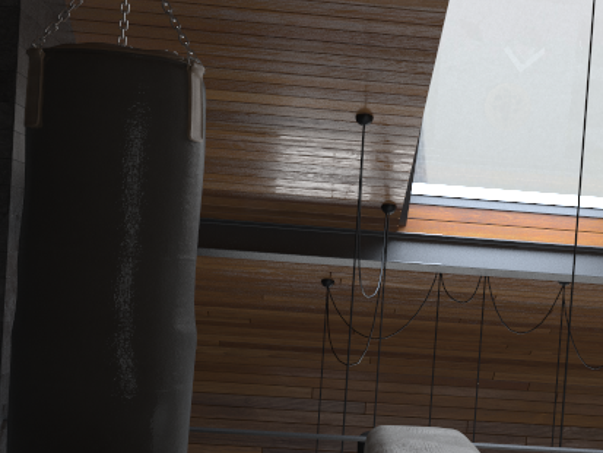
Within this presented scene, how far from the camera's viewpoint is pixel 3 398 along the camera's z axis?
4.23 metres

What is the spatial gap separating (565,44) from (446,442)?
3.63m

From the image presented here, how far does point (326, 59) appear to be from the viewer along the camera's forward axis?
16.8ft

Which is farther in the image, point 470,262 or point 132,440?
point 470,262

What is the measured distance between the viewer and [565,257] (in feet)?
21.8

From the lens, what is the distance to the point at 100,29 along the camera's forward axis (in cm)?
507

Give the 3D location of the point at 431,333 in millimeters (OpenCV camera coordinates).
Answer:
(815, 672, 8087)

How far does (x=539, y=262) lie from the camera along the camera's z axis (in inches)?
261

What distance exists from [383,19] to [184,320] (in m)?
1.97

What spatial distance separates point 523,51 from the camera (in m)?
6.04

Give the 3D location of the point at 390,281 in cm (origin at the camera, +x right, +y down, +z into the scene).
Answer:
(50, 31, 729)

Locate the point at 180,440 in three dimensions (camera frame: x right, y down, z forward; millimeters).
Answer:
(-300, 532, 3234)

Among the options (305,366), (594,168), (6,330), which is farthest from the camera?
(305,366)

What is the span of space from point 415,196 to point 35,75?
12.3ft

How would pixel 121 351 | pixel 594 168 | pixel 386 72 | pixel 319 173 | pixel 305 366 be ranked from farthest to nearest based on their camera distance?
pixel 305 366, pixel 594 168, pixel 319 173, pixel 386 72, pixel 121 351

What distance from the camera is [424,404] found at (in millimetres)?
8775

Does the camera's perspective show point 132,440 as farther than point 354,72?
No

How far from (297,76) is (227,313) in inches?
117

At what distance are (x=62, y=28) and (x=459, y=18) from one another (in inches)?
75.0

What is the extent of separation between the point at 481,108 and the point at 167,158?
342 centimetres

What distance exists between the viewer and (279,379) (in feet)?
28.6

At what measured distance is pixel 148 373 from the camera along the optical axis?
10.2 ft

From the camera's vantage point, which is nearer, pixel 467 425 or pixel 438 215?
pixel 438 215
